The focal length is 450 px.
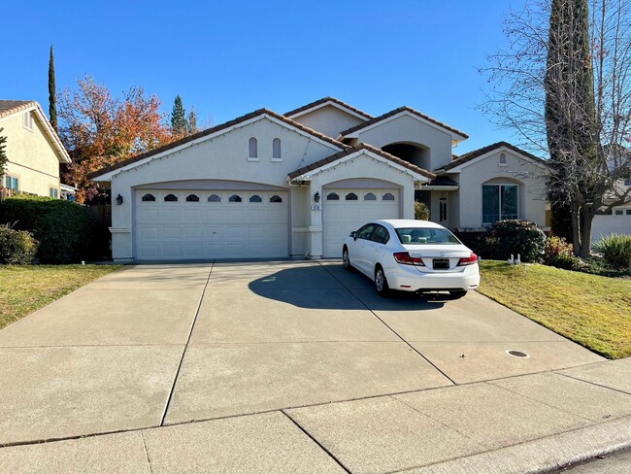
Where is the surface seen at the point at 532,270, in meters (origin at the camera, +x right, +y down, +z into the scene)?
(5.60, 0.86, 11.61)

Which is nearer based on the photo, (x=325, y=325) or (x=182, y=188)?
(x=325, y=325)

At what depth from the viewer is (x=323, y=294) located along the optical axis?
361 inches

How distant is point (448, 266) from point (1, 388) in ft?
22.8

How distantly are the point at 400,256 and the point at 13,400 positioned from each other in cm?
624

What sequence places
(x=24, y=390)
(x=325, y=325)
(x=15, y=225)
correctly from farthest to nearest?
(x=15, y=225) → (x=325, y=325) → (x=24, y=390)

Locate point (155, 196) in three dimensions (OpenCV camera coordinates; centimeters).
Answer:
(-521, -131, 1469)

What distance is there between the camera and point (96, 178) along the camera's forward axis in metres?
14.0

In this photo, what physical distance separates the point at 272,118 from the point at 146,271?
6.47 metres

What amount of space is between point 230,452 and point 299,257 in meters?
11.5

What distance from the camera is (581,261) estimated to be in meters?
14.8

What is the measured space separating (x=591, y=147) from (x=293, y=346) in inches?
554

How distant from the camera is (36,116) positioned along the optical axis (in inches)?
866

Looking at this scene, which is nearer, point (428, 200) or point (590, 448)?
point (590, 448)

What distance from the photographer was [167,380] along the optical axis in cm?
479

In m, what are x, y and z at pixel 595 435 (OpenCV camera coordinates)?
(2.46, 1.75, 3.96)

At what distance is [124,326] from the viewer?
261 inches

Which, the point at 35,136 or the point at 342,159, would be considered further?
the point at 35,136

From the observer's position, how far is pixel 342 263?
43.5 feet

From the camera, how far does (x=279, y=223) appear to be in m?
15.5

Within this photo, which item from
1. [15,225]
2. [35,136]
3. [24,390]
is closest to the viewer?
[24,390]

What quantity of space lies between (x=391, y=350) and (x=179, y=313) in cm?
360

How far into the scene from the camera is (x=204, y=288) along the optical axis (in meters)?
9.50
